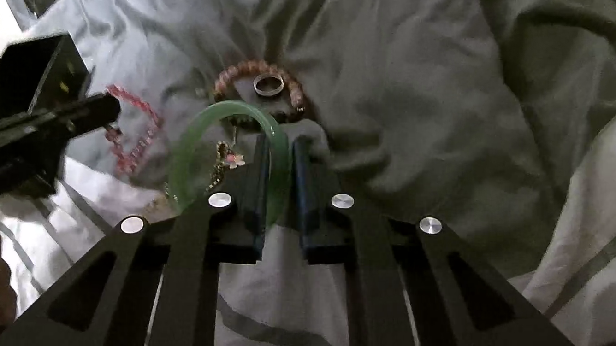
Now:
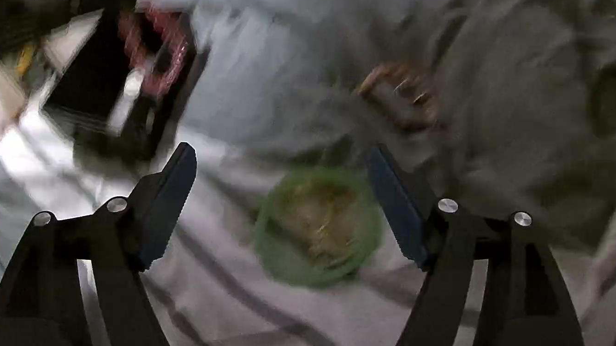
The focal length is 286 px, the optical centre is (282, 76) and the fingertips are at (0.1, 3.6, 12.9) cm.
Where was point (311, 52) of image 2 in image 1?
[176, 58]
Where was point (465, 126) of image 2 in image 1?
[333, 111]
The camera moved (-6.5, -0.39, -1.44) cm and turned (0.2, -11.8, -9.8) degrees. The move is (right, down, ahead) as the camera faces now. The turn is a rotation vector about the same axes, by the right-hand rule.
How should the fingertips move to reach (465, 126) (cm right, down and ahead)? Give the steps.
Match in image 1: (333, 111)
Lens distortion: too large to triangulate
Depth by eye ≈ 16.1 cm
Right of the camera ≈ 12.3 cm
Down from the camera ≈ 3.3 cm
Offset = (right, down, depth) − fingertips = (12.3, 3.3, 16.1) − (0.1, 3.6, 12.9) = (12.2, -0.3, 3.2) cm
Is that point where the fingertips would close? no
